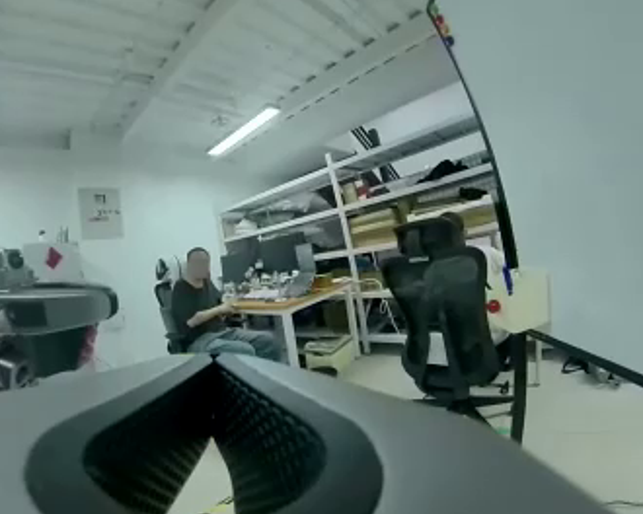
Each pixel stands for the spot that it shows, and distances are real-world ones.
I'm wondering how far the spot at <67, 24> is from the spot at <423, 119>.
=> 4.47 m
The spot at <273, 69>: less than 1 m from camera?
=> No
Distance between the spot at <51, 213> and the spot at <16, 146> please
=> 0.81 m
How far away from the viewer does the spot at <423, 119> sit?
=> 4.26 m
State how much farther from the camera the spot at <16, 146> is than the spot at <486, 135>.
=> 0.98 m
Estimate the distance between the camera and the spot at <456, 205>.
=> 2.25 m
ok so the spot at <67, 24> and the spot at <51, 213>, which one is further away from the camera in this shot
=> The spot at <51, 213>
